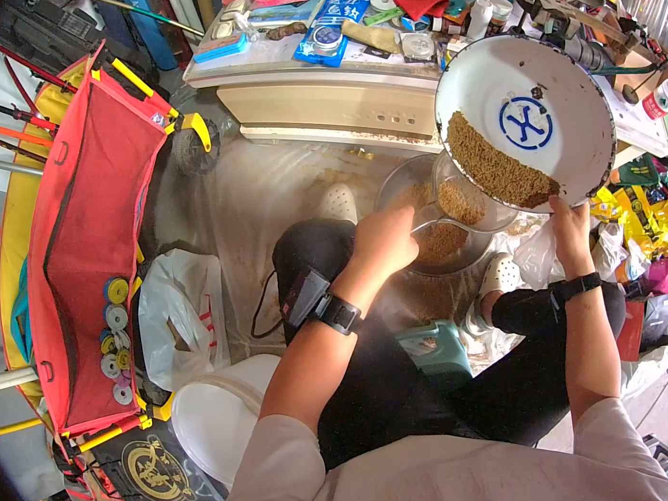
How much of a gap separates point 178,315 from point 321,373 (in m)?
0.61

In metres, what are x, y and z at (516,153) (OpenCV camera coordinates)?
(0.272, -0.146, 0.362)

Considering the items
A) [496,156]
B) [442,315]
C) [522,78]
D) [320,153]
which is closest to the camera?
[522,78]

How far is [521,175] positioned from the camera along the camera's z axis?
0.37 metres

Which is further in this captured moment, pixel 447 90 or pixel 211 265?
pixel 211 265

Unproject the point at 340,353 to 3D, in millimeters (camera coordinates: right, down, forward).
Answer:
(5, 127, 344)

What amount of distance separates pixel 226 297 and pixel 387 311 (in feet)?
1.71

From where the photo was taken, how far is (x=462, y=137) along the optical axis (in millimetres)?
408

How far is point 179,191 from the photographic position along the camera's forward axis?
38.69 inches

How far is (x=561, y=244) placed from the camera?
1.026 ft

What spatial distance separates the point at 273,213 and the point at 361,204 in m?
0.28

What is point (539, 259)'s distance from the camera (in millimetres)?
337

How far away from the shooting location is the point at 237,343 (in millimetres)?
894

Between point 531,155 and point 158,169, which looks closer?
point 531,155

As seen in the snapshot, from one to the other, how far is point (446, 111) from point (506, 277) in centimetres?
56.1

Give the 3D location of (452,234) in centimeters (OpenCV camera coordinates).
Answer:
(35.0, -4.5, 81.7)

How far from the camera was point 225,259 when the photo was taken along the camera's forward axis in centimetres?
94.3

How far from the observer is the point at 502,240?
0.79 m

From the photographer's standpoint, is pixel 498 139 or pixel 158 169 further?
pixel 158 169

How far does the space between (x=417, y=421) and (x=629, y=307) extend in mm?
859

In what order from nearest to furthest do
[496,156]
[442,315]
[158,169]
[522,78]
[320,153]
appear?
[522,78] → [496,156] → [442,315] → [320,153] → [158,169]

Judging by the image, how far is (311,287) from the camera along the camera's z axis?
0.34 metres

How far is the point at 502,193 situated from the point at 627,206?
0.81m
